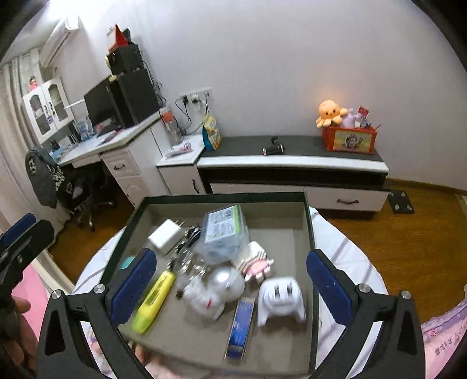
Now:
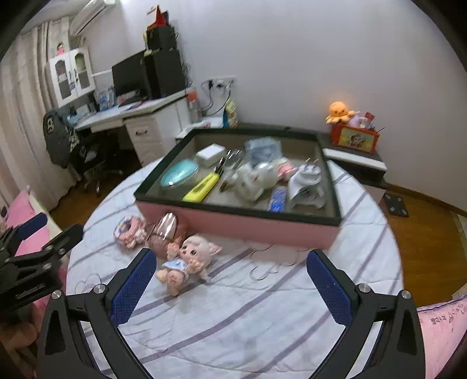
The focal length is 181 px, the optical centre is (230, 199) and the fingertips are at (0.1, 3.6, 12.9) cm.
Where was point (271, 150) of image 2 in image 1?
[234, 241]
